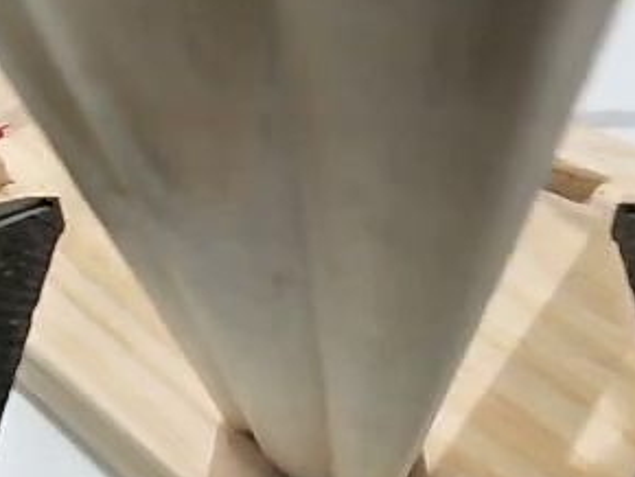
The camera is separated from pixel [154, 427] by 14 centimeters.
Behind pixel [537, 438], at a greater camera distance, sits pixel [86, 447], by 4 centimeters.
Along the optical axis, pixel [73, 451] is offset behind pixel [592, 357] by 3 centimeters.
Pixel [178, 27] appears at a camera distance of 4 centimeters.
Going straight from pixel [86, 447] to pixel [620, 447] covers 12 centimeters.
